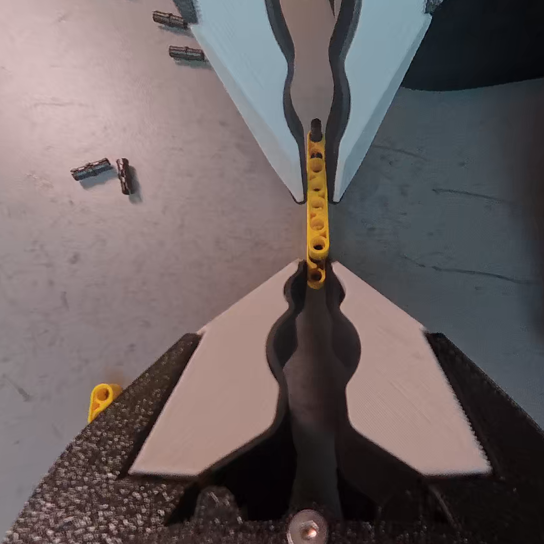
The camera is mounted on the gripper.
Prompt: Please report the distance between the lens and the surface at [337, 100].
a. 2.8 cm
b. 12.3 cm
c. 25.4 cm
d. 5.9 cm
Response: b. 12.3 cm

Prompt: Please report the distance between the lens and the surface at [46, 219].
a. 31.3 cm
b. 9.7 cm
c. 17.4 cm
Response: c. 17.4 cm

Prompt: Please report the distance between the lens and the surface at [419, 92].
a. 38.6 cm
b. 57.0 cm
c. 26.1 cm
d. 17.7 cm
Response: d. 17.7 cm

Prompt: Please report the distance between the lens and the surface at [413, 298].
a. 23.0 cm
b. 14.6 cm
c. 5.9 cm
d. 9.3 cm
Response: b. 14.6 cm

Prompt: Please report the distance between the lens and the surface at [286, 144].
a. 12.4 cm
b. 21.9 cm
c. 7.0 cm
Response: a. 12.4 cm

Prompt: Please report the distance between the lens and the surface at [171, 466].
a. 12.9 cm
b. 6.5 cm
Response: b. 6.5 cm

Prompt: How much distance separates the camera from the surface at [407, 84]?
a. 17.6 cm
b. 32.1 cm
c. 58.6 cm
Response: a. 17.6 cm

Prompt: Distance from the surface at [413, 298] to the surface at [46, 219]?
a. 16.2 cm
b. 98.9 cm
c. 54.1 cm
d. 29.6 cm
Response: a. 16.2 cm

